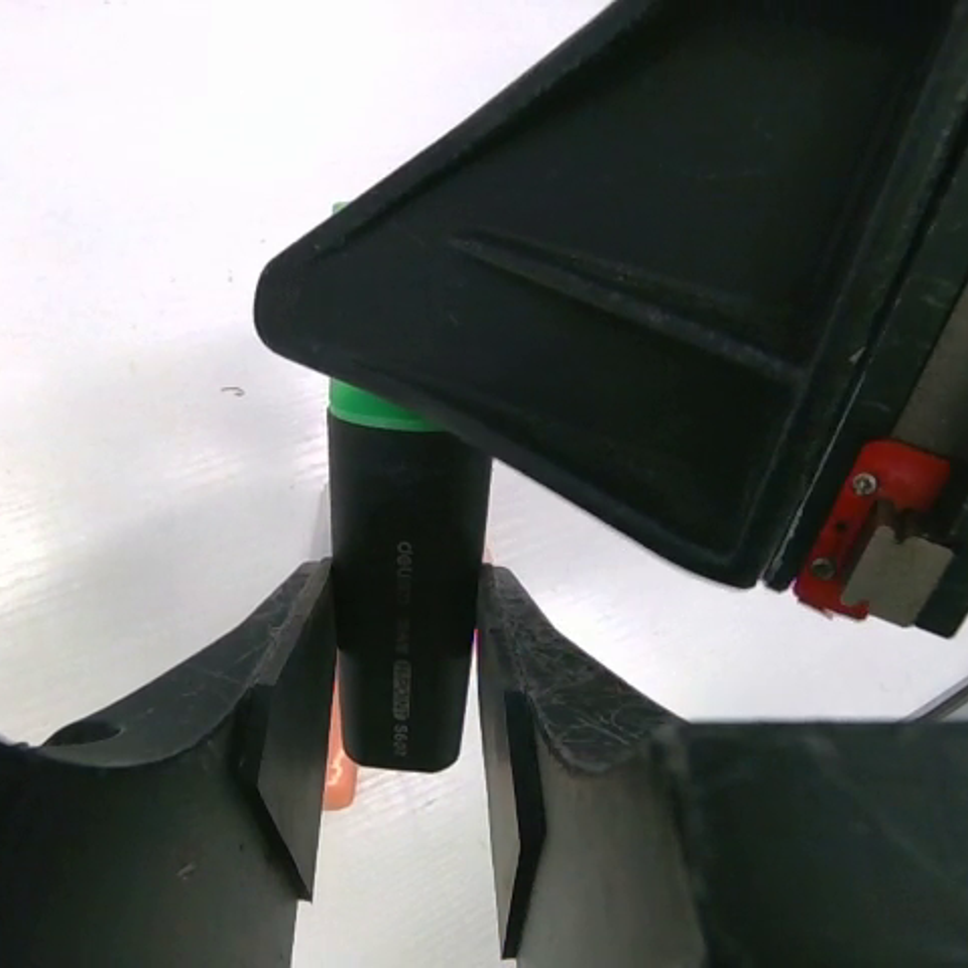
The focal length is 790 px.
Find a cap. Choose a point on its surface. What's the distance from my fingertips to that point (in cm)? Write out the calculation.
Where the fingertips would meet: at (408, 581), depth ≈ 14.9 cm
Cap: at (378, 412), depth ≈ 12.0 cm
Ahead = object depth − fingertip depth = 12.0 − 14.9 = -2.9 cm
Right of the fingertips ≈ -0.3 cm
Down from the fingertips ≈ -2.9 cm
Straight-line distance = √(ahead² + right² + down²) = √((-2.9)² + (-0.3)² + (-2.9)²) = 4.1 cm
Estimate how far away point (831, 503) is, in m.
0.084
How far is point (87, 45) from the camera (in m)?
0.283
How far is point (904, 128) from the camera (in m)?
0.069
